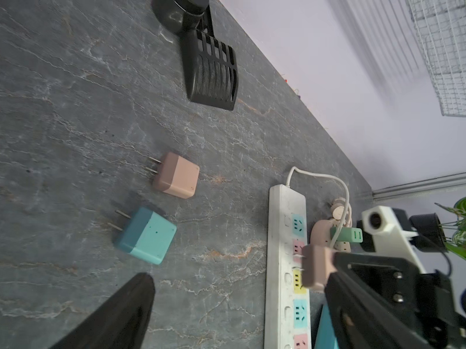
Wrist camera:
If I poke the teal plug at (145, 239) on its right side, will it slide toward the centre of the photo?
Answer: no
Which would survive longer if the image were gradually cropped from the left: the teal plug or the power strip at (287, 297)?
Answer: the power strip
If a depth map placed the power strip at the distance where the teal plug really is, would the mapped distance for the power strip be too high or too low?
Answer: too low
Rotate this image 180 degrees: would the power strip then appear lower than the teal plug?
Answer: no
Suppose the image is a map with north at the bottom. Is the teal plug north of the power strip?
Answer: no
